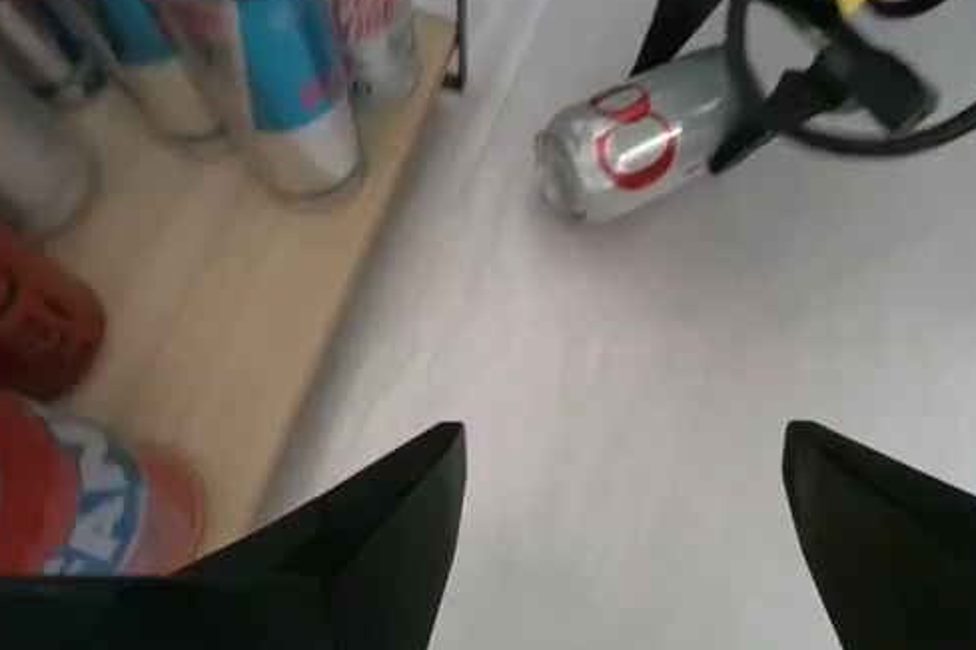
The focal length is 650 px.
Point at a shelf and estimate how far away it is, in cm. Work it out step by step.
Location: (216, 298)
Endpoints: (101, 191), (347, 297)
Size in pixels = sqrt((347 - 101)^2 + (297 - 191)^2) = 268 px
Actual size: about 12.6 cm
Distance from the camera = focal length * actual size / size in pixels = 650 * 12.6 / 268 = 30.6 cm
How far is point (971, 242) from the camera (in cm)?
41.6
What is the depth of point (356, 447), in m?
0.326
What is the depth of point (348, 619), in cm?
6.3
